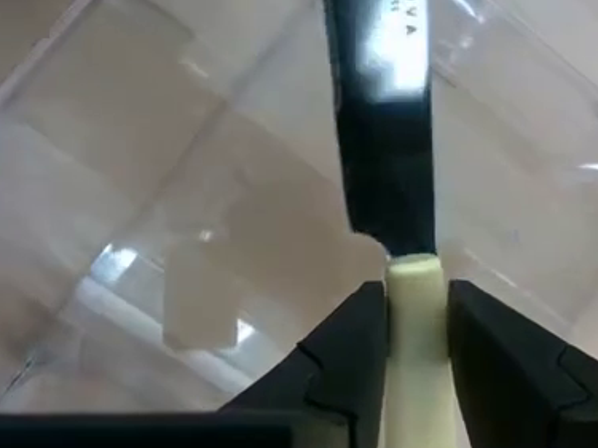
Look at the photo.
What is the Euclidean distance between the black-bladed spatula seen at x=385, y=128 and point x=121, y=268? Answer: 11.1cm
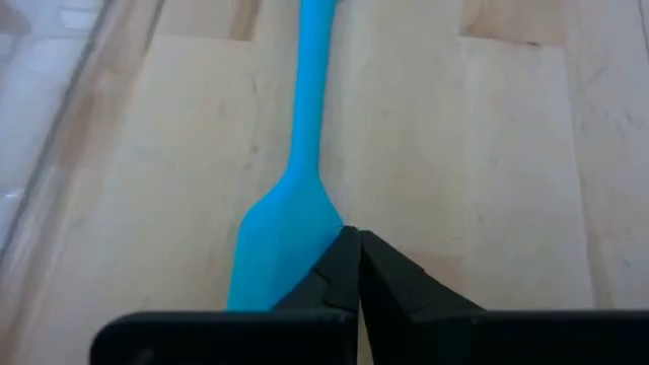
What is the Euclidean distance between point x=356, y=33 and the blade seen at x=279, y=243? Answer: 8.2cm
